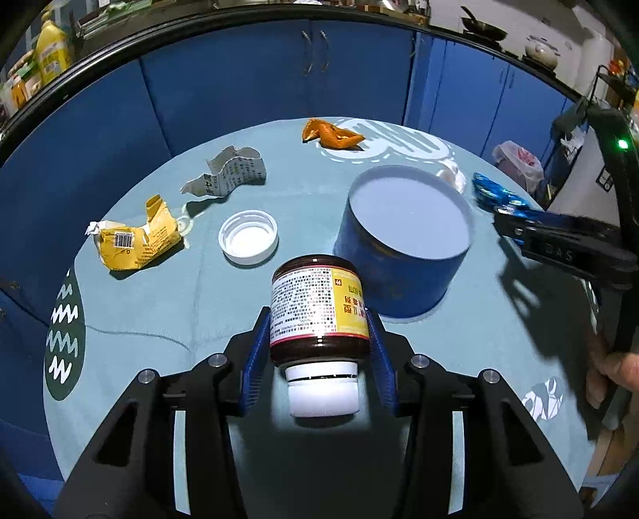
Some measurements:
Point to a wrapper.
(495, 196)

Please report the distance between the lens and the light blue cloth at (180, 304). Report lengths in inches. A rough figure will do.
6

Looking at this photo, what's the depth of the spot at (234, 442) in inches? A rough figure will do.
4

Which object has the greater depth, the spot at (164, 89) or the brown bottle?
spot at (164, 89)

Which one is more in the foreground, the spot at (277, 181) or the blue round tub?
blue round tub

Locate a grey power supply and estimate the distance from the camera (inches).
Grey power supply not visible

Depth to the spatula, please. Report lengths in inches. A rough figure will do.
No spatula in this image

